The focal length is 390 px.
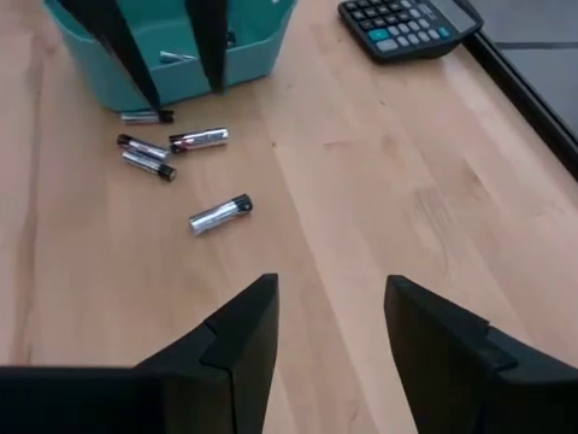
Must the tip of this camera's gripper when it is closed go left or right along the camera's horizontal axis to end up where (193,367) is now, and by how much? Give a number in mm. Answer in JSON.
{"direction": "left", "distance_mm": 27}

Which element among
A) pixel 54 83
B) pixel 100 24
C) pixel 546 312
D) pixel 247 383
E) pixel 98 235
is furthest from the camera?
pixel 54 83

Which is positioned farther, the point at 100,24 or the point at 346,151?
the point at 346,151

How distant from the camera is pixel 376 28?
0.468 m

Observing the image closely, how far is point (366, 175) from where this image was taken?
35.3cm

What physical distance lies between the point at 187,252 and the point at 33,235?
0.347ft

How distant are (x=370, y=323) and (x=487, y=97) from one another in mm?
332

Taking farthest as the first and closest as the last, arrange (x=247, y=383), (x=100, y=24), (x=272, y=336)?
(x=100, y=24), (x=272, y=336), (x=247, y=383)

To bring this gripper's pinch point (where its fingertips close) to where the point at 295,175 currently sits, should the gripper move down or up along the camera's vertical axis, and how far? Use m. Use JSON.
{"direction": "up", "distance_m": 0.055}

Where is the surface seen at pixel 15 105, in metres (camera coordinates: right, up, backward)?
(-0.234, 0.095, -0.337)

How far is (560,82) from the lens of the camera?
220.9 cm

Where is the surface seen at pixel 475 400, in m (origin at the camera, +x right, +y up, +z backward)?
(0.030, -0.030, -0.062)

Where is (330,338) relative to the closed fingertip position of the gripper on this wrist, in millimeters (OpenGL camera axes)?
(15, -63, -156)

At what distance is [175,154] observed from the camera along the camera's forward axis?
33.3 cm

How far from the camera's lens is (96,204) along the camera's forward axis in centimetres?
29.5

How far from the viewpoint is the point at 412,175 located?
0.362 m

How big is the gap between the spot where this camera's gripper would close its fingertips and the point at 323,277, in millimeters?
183

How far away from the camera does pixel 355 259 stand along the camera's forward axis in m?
0.302

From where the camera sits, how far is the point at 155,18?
420 millimetres

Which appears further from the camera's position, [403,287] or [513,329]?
[513,329]

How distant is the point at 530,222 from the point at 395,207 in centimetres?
13.2

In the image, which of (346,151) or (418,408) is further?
(346,151)

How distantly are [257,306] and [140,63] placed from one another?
174 mm

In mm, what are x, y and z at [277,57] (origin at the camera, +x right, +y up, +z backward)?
(-11, 162, -396)

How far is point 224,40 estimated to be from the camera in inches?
8.73

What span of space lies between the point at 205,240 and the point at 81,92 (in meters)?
0.193

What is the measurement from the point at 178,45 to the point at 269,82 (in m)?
0.105
